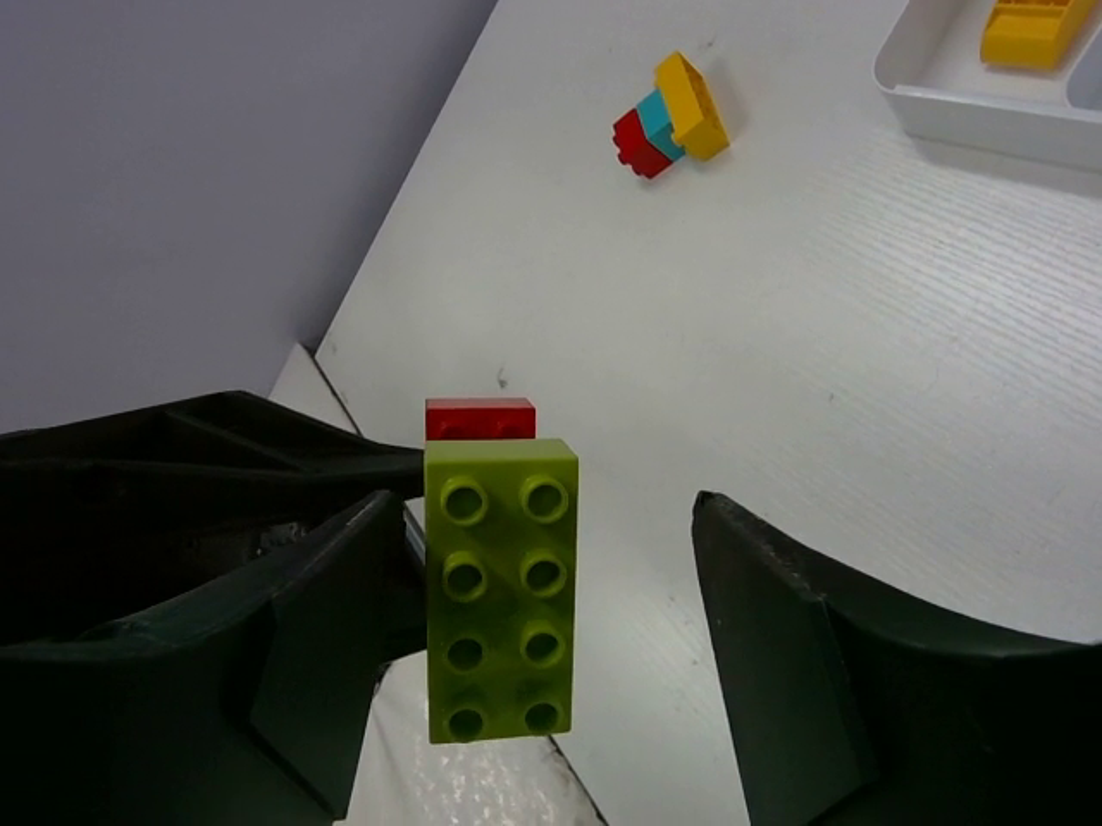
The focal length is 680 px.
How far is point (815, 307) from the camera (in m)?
0.360
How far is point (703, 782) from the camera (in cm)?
34.5
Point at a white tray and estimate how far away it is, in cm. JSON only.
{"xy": [951, 98], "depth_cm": 29.1}
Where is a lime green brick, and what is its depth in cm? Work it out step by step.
Location: (500, 498)
Endpoints: (427, 591), (574, 591)
Apparent span = 574 − 427 = 147 px
Physical span ≈ 3.0 cm
Depth = focal length × physical span ÷ apparent span = 680 × 3.0 ÷ 147 = 13.9 cm
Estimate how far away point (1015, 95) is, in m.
0.311
